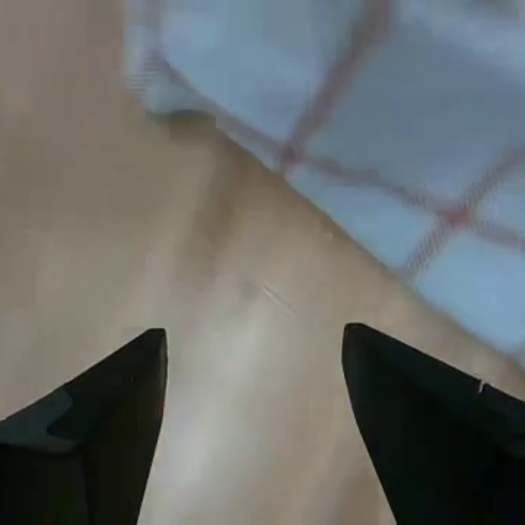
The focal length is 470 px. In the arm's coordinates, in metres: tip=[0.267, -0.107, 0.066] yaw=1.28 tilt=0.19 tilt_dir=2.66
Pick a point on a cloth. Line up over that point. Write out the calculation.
Cloth: pixel (467, 121)
Going straight down, the gripper lands at: (239, 283)
Offset right in the image: about 0.086 m
Offset up in the image: about 0.062 m
Image right, in the arm's axes = (cos(yaw), sin(yaw)) = (cos(1.28), sin(1.28)) = (0.287, 0.958)
Image up, in the arm's axes = (-sin(yaw), cos(yaw)) = (-0.958, 0.287)
Move = offset right * image right + offset up * image up = 0.086 * (0.287, 0.958) + 0.062 * (-0.958, 0.287) = (-0.035, 0.100) m
Goal = tip + move = (0.267, -0.107) + (-0.035, 0.100) = (0.232, -0.007) m
Length of the move = sqrt((-0.035)^2 + 0.100^2) = 0.106 m
Lined up before moving (within 0.02 m)? 0.106 >= 0.02, so no
